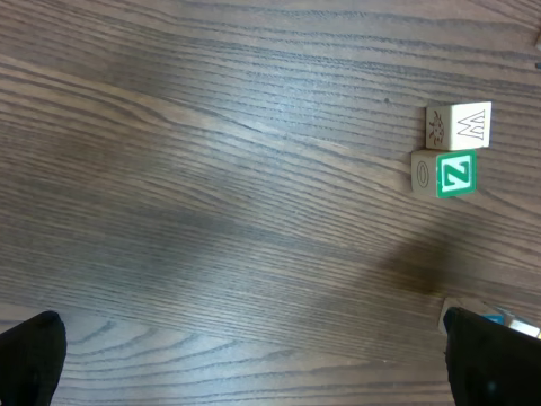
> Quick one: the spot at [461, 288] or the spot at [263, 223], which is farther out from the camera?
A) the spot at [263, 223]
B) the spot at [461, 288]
B)
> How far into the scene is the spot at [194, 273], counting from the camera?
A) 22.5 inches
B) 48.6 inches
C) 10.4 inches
C)
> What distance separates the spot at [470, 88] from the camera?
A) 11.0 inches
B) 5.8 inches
A)
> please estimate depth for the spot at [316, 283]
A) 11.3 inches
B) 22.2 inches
A)
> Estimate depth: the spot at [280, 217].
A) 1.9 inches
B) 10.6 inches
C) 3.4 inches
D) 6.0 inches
B)
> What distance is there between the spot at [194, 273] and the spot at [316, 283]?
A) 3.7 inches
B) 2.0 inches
A)
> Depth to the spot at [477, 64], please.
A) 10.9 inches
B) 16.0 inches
A)
